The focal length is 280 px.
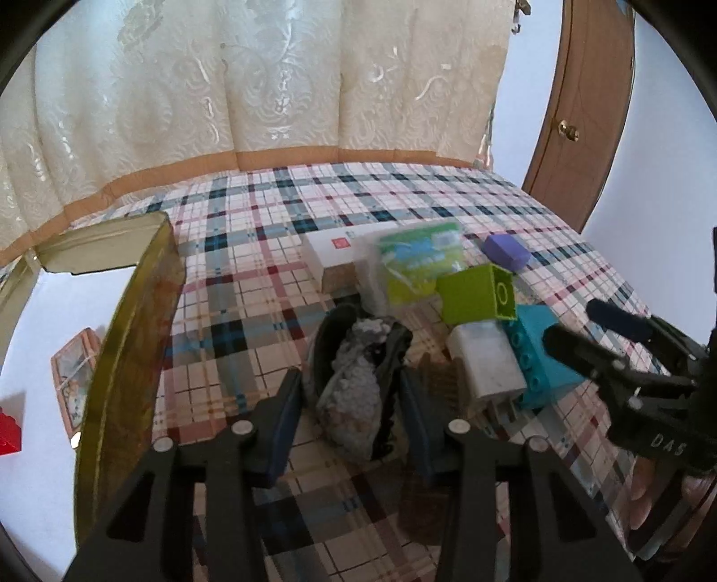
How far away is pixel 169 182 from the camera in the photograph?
11.50 inches

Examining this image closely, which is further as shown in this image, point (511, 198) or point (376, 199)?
point (511, 198)

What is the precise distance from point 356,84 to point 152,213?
0.321 m

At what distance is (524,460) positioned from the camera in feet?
0.190

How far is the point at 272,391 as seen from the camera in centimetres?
13.5

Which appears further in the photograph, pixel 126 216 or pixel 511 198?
pixel 511 198

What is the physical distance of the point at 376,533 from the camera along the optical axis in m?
0.090

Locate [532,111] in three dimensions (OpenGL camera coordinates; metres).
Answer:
(0.484, 0.518, -0.467)

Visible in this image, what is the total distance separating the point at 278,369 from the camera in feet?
0.473

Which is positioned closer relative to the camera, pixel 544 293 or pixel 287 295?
pixel 287 295

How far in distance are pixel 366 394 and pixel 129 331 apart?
115mm

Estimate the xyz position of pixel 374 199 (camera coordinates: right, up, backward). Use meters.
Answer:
(0.028, 0.124, -0.302)

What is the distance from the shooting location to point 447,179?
401 millimetres

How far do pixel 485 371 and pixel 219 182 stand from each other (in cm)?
35.8

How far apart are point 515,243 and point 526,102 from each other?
56.5cm

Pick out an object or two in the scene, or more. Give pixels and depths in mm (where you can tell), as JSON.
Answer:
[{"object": "small picture pack", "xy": [74, 376]}, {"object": "green block", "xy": [480, 291], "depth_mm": 140}, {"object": "green-labelled clear box", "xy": [417, 260]}, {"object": "white charger", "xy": [486, 363], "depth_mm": 137}, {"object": "brown brush", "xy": [424, 507], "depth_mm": 90}, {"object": "red block", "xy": [9, 434]}]

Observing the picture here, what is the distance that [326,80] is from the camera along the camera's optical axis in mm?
270

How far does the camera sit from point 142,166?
258mm
